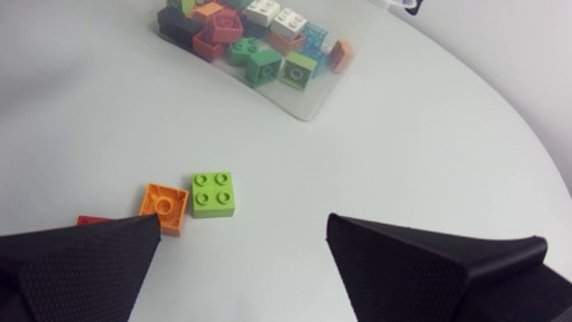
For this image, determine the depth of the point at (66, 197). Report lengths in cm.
19.5
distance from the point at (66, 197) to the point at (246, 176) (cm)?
16.0
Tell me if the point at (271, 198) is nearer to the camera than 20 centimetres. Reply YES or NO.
NO
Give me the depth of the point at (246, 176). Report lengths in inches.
10.0
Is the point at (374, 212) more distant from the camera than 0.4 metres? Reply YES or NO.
NO
